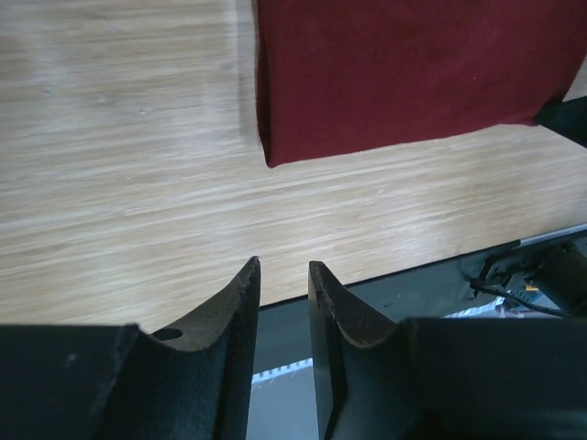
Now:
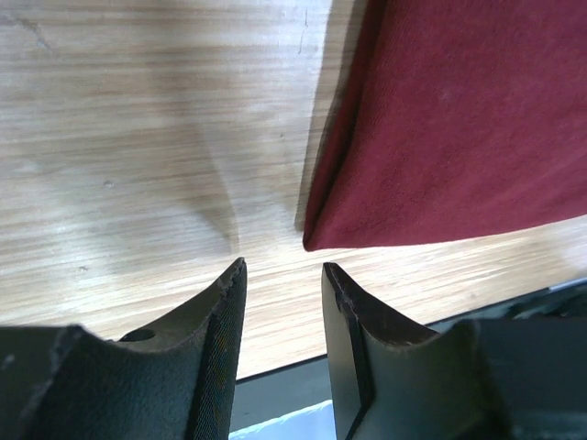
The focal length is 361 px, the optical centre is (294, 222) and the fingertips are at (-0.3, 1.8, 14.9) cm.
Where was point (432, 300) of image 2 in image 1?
[401, 239]
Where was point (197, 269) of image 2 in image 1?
[201, 183]
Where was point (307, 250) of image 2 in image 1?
[272, 167]
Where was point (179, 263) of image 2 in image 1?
[188, 177]
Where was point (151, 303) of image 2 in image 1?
[172, 213]
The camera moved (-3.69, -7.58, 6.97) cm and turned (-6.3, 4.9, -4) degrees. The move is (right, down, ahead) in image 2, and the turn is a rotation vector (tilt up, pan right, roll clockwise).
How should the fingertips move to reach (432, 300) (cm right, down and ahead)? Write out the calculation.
Match in image 1: (401, 239)
Lens distortion: small
Corrected for the turn = (401, 239) rotated by (6.3, -4.9, 4) degrees = (368, 206)
Shift in y = 206 - 300 = -94 px
Pixels from centre = 206 - 222 = -16 px
Depth = (focal length × move down - pixels from centre × move ahead) / shift = (361 × (-7.58) - (-16) × 6.97) / (-94) = (-2736.38 - (-111.52)) / (-94) = -2624.86 / (-94) = 27.9 cm
Right of the camera = (x - centre x) × depth / focal length = (432 - 294) × 27.9 / 361 = 10.7 cm
Down from the camera = (y - centre y) × depth / focal length = (300 - 222) × 27.9 / 361 = 6.0 cm
From the fingertips = (right, down, depth) - fingertips = (10.7, 6.0, 27.9) - (-0.3, 1.8, 14.9) = (11.0, 4.2, 13.0) cm
Between the fingers? no
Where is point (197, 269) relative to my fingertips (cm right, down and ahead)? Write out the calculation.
Match in image 1: (201, 183)
Lens distortion: small
Corrected for the turn = (201, 183) rotated by (6.3, -4.9, 4) degrees = (170, 133)
Shift in y = 133 - 269 = -136 px
Pixels from centre = 133 - 222 = -89 px
Depth = (focal length × move down - pixels from centre × move ahead) / shift = (361 × (-7.58) - (-89) × 6.97) / (-136) = (-2736.38 - (-620.33)) / (-136) = -2116.05 / (-136) = 15.6 cm
Right of the camera = (x - centre x) × depth / focal length = (197 - 294) × 15.6 / 361 = -4.2 cm
Down from the camera = (y - centre y) × depth / focal length = (269 - 222) × 15.6 / 361 = 2.0 cm
From the fingertips = (right, down, depth) - fingertips = (-4.2, 2.0, 15.6) - (-0.3, 1.8, 14.9) = (-3.9, 0.2, 0.7) cm
Between the fingers? maybe
